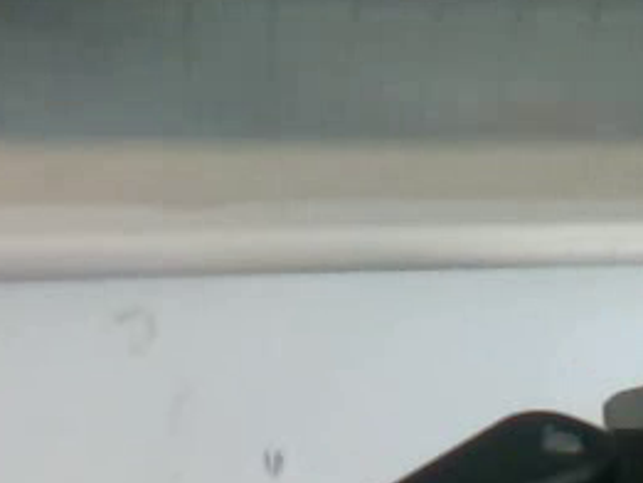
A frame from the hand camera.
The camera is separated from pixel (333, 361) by 41.0 cm.
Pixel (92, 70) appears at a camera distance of 42.5 cm.
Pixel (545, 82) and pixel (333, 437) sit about 12.2 cm from each other.
